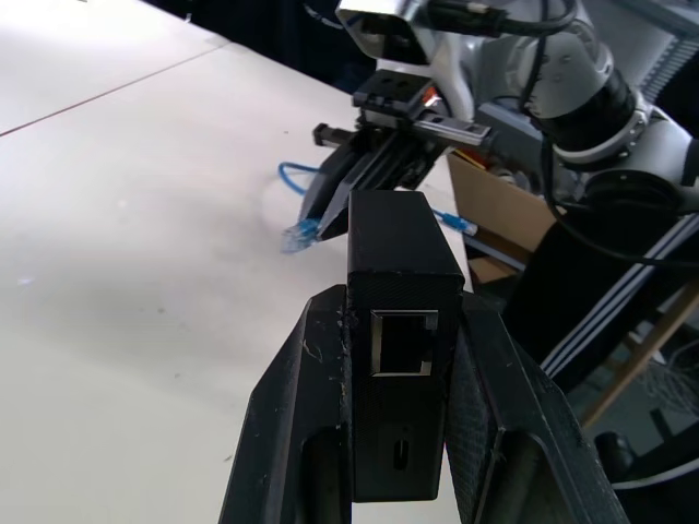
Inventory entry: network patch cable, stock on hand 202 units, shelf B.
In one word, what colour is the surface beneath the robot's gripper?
White

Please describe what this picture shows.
A gripper in the foreground holds a black rectangular device with a square port, while another robotic arm behind it holds a blue cable with a clear plug.

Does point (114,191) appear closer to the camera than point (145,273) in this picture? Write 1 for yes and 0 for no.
0

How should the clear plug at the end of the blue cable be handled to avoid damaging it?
Gently, without bending its clip

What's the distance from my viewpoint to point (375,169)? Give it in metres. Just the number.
0.225

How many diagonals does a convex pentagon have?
A convex pentagon has five diagonals.

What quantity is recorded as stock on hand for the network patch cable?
202 units

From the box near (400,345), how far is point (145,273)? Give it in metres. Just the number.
0.217

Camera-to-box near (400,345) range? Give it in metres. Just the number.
0.078

